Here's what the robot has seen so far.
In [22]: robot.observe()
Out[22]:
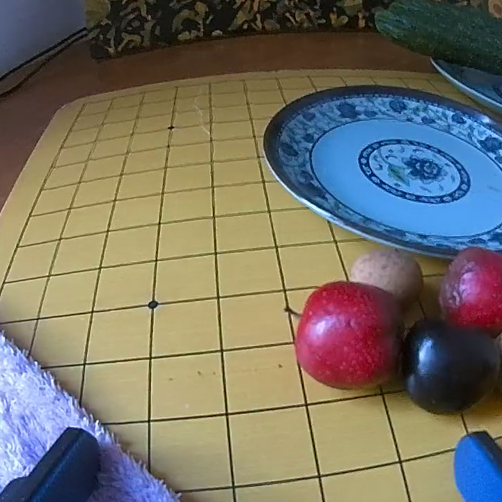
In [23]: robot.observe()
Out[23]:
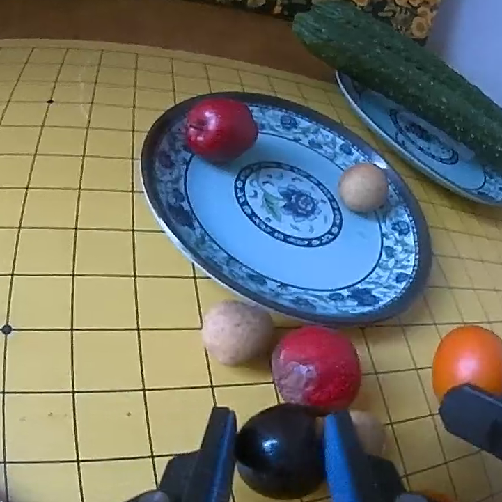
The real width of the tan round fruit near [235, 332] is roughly 23 mm.
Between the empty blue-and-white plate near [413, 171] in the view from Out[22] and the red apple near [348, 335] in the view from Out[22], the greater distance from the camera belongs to the empty blue-and-white plate.
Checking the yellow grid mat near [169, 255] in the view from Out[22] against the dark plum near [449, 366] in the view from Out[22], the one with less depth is the dark plum.
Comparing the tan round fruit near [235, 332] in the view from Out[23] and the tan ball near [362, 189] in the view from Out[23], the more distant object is the tan ball.
